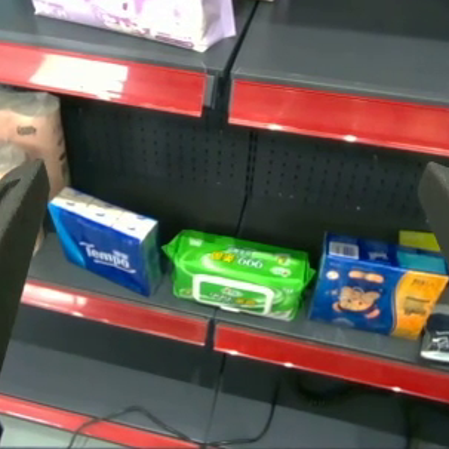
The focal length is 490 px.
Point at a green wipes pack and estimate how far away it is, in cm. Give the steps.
Pixel: (239, 274)
Edges: (174, 263), (305, 288)
Apparent size = √((305 - 174)² + (288 - 263)²) = 133 px
Actual size ≈ 17.4 cm
Depth = focal length × actual size / apparent size = 490 × 17.4 / 133 = 64.1 cm
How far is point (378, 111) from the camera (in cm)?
41.5
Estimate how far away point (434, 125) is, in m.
0.410
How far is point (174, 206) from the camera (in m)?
0.857
